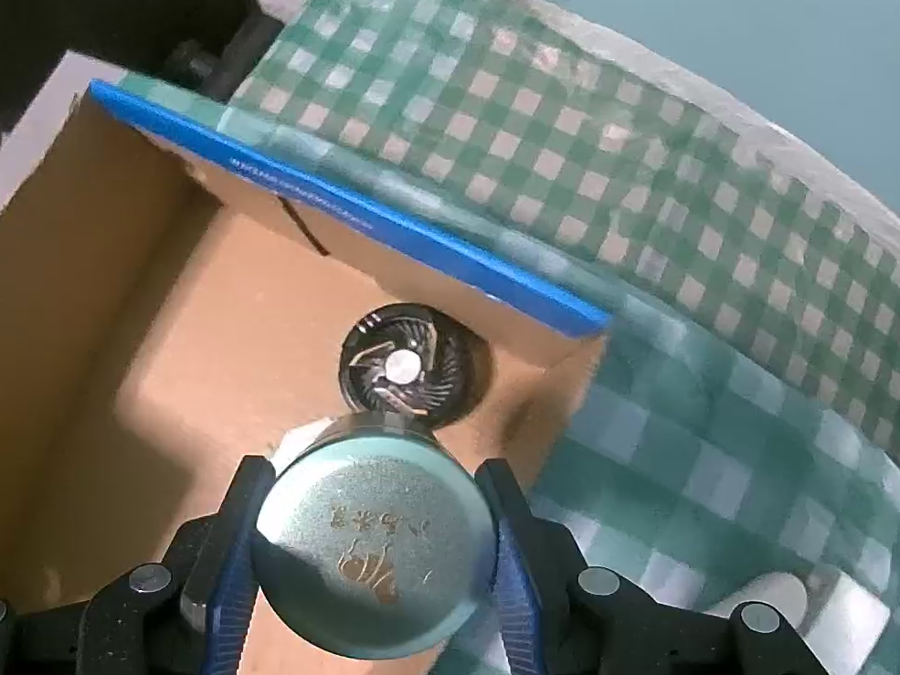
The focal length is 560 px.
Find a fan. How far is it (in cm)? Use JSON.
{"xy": [408, 362], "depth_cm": 24.3}
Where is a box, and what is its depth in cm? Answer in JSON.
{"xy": [130, 316], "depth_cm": 29.9}
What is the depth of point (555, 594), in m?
0.077
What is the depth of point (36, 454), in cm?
27.9
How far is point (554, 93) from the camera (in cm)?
64.7
